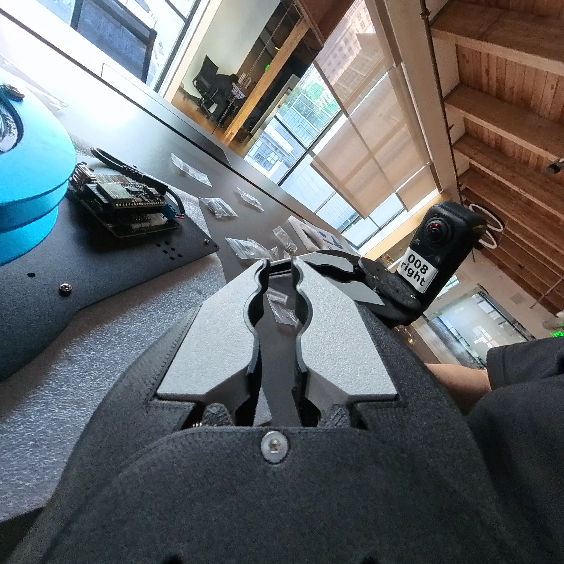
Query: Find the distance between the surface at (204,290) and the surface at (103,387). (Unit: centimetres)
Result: around 10.8 cm
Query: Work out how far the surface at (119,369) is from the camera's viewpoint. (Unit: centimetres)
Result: around 12.8 cm
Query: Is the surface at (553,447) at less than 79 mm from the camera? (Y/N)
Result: N
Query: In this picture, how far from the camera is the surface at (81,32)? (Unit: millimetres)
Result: around 1492 mm
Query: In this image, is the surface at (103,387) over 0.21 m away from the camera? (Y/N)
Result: N
